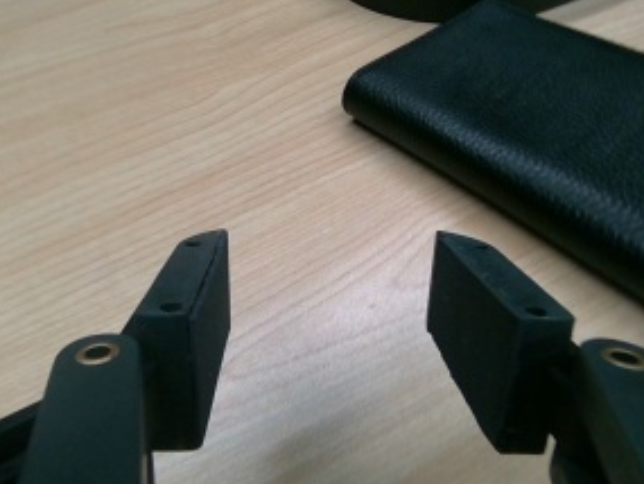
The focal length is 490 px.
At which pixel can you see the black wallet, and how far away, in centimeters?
(586, 163), 15.9 centimeters

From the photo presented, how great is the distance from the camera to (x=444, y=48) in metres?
0.201

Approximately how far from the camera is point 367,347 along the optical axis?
0.144 metres

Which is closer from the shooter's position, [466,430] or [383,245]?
[466,430]

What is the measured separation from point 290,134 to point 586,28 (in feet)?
0.498

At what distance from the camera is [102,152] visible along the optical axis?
0.201 m

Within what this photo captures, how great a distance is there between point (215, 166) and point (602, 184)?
5.23 inches

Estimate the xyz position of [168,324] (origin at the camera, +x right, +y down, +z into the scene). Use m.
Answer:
(-0.022, 0.012, 0.069)

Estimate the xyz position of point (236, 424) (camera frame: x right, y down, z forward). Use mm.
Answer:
(-23, 49, 131)

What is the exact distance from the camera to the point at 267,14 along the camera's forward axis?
263mm

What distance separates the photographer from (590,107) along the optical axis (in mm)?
174

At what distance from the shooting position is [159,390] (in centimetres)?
7.2

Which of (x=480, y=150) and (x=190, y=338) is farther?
(x=480, y=150)

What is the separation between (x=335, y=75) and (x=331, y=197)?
76mm

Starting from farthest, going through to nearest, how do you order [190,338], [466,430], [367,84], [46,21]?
[46,21] > [367,84] > [466,430] > [190,338]

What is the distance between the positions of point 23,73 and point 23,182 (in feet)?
0.283

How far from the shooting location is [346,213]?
175 millimetres

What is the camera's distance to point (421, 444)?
127 mm
